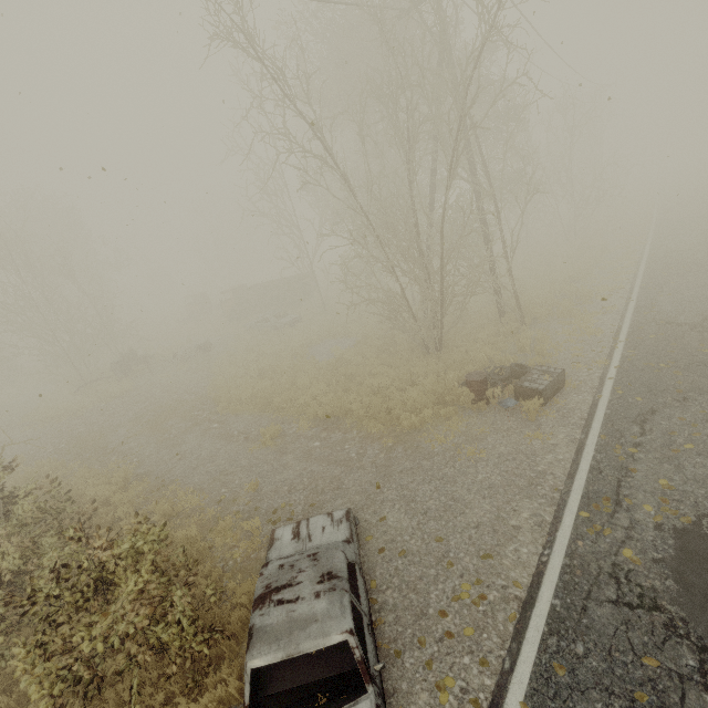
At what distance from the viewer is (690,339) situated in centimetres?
998

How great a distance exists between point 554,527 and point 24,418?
2540 cm

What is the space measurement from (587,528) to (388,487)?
3.75 metres

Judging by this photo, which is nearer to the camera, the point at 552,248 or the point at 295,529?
the point at 295,529

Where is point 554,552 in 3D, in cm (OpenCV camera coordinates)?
(313, 310, 552)

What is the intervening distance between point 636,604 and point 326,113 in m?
23.9

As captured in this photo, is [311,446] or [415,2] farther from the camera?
[415,2]

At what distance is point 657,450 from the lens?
6.75m

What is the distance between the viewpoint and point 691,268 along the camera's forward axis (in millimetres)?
14953

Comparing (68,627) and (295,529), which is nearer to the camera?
(68,627)

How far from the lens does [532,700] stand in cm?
403

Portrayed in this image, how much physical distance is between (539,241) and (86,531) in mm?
31464

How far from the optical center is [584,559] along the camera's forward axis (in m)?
5.30

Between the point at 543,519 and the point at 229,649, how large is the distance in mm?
5580

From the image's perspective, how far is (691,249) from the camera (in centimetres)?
1725

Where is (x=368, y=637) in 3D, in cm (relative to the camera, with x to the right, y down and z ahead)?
(20, 373, 465)

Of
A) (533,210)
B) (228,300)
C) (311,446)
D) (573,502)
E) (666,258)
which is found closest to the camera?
(573,502)

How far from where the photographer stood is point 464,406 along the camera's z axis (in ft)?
33.3

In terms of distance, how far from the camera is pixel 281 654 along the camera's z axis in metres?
4.20

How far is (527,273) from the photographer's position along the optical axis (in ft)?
67.6

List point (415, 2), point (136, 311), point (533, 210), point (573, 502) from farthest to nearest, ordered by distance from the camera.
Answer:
1. point (136, 311)
2. point (533, 210)
3. point (415, 2)
4. point (573, 502)
